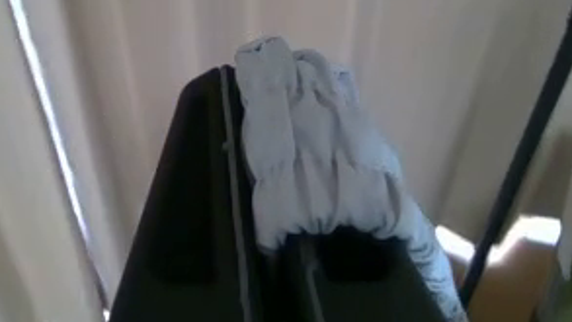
**Which object, point (x=471, y=92) or point (x=557, y=219), has more distance to the camera? Answer in a sentence.**
Point (x=557, y=219) is the farther one.

**Compute the depth of point (x=10, y=231) in camera coordinates. [inches] Answer in a sentence.**
It's roughly 37.5 in from the lens.

**What's the distance from my viewpoint to point (x=549, y=10), in inches? Tell me briefly.**
Maybe 37.0 in.

**At what distance from the camera does point (x=34, y=281) appear, in inches? Answer in a sentence.**
Point (x=34, y=281) sits about 41.3 in away.

**What's the camera's distance to point (x=442, y=192), in inches? Tell me briefly.**
Roughly 47.9 in from the viewpoint.

**Say the depth of point (x=221, y=41). [inches] Answer in a sentence.**
That's 31.3 in.

